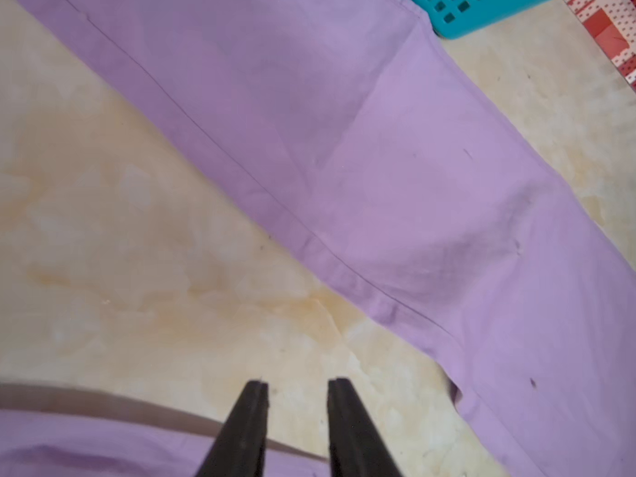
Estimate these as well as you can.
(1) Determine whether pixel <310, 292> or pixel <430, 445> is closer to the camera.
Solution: pixel <310, 292>
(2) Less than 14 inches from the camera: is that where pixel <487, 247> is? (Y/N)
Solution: Y
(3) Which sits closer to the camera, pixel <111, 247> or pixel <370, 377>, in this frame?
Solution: pixel <111, 247>
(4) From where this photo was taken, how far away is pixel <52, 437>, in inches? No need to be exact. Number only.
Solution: 5
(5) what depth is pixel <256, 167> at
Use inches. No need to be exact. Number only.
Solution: 7
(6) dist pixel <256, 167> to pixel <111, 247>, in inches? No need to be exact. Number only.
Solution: 3
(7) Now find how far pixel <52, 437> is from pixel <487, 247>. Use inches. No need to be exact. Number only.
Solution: 11
